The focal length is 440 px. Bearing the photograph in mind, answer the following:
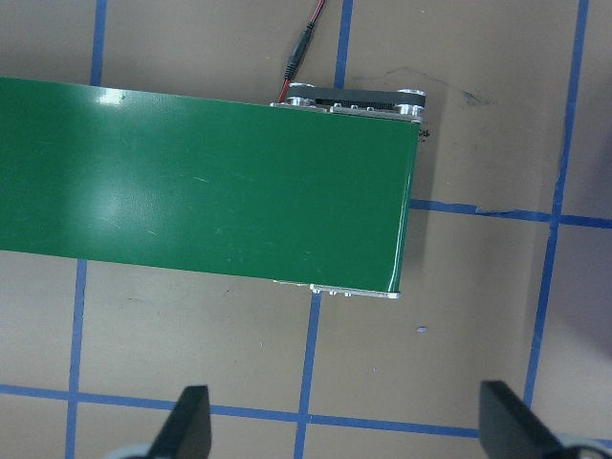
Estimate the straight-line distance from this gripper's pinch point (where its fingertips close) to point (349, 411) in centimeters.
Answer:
33.9

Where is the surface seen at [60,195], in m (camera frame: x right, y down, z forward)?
(-0.216, -0.027, 0.380)

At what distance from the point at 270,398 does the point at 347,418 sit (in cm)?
8.5

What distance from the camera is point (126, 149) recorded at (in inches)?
14.82

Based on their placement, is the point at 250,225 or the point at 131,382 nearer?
the point at 250,225

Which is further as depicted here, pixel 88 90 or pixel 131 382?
pixel 131 382

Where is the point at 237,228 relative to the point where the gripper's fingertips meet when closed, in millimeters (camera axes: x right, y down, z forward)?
(-75, -59, 223)

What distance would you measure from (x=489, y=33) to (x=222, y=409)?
0.473 meters

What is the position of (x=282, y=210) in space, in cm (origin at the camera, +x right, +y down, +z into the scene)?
(-2.5, -1.4, 38.2)

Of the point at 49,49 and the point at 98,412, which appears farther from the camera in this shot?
the point at 98,412

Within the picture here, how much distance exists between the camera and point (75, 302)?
0.457m

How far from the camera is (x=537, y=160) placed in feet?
1.476

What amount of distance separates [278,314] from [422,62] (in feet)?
0.964

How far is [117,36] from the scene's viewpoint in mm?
436

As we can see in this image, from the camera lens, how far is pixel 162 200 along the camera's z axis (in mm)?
380

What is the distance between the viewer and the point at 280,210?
38.2 centimetres

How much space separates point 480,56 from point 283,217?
259mm

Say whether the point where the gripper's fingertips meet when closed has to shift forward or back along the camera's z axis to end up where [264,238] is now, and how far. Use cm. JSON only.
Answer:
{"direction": "forward", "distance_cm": 22.4}

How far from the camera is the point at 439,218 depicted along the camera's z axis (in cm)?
45.4

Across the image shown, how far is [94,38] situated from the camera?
17.18 inches

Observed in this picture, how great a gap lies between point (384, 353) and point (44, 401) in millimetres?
363

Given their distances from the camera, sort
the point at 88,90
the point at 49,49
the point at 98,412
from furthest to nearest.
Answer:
the point at 98,412 > the point at 49,49 > the point at 88,90

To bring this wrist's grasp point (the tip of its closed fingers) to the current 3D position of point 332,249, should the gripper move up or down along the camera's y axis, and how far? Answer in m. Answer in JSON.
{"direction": "up", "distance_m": 0.040}

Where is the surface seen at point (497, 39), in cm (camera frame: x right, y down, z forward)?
(18.6, -18.7, 44.0)

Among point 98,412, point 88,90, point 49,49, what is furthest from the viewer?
point 98,412

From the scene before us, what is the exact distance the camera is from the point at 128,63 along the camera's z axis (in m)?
0.439

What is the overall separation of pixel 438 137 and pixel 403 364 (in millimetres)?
239
